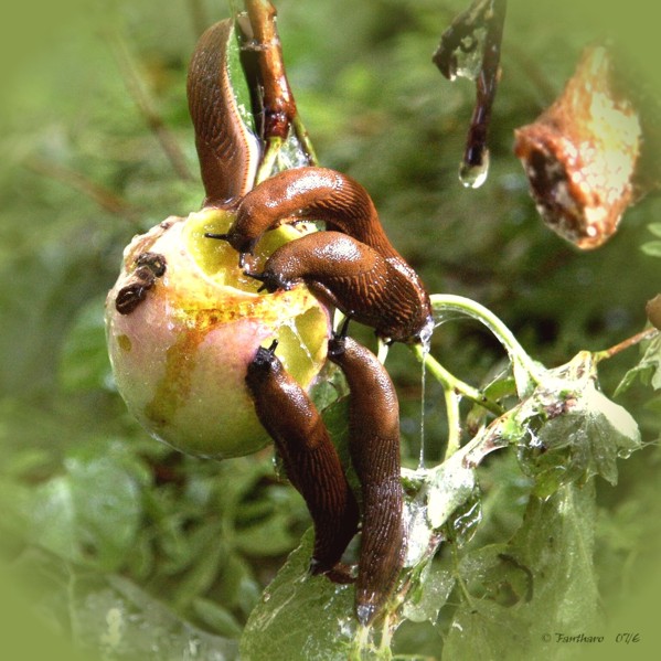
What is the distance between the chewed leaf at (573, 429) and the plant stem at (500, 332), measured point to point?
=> About 1.3 inches.
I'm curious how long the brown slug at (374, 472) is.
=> 2.7 inches or so.
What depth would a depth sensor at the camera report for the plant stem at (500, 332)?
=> Roughly 15.6 inches.
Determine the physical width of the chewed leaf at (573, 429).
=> Close to 1.3 inches.
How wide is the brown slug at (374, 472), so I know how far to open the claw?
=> I'd say 0.4 inches.
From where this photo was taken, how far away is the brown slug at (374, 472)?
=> That's 14.9 inches.
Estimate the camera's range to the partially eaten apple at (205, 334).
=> 14.2 inches.
